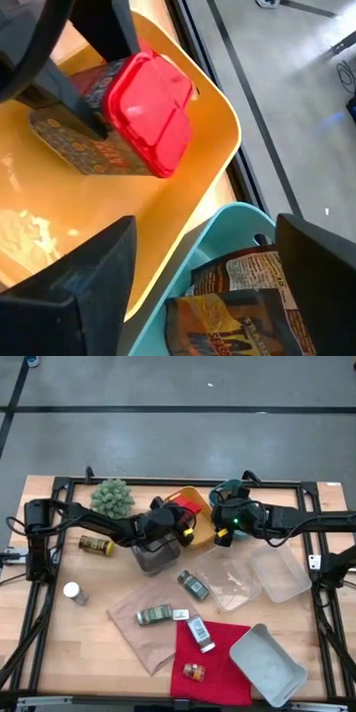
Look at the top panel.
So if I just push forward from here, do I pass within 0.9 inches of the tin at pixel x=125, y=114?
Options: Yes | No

No

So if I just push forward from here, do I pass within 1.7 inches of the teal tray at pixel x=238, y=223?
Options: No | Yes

No

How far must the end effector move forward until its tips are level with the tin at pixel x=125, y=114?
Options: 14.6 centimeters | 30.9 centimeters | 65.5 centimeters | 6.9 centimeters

6.9 centimeters

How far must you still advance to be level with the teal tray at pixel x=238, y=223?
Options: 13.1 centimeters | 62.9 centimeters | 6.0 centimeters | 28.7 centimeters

13.1 centimeters

